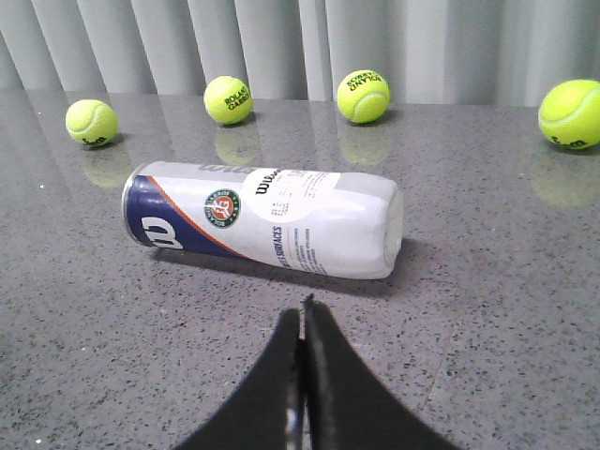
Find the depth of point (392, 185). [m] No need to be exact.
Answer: 0.31 m
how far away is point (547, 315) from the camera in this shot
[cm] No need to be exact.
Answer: 28 cm
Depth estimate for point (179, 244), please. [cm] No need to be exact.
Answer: 35 cm
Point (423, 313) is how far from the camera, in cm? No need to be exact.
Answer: 29 cm
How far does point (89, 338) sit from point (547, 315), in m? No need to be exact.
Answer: 0.29 m
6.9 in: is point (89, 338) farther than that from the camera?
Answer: yes
